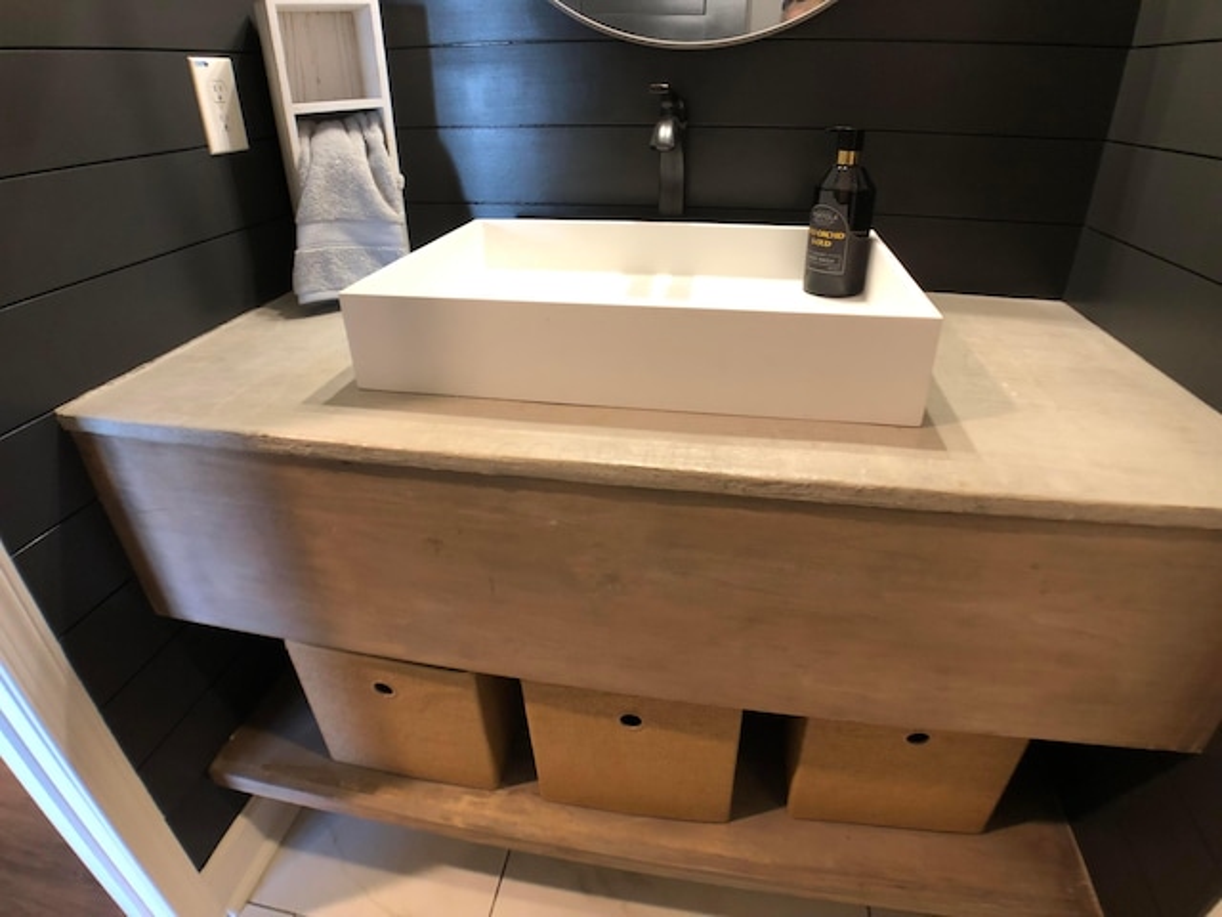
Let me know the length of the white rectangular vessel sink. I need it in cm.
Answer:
That's around 63.4 cm.
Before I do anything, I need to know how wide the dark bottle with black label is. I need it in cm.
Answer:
Around 6.9 cm, I'd say.
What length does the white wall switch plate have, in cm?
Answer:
About 12.4 cm, I think.
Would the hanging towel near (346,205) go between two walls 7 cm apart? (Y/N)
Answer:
N
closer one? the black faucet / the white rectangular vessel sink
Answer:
The white rectangular vessel sink is closer to the camera.
